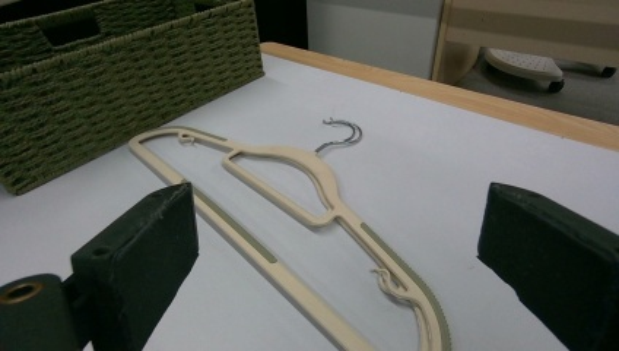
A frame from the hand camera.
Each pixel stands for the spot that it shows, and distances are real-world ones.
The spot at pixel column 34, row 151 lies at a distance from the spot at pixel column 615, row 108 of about 200 cm.
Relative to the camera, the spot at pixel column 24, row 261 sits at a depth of 28 cm.
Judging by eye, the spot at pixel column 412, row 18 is 139 cm from the camera.
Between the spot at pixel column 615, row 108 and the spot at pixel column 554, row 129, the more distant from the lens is the spot at pixel column 615, row 108.
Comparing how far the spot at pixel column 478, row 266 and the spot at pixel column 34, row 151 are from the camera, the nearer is the spot at pixel column 478, row 266.
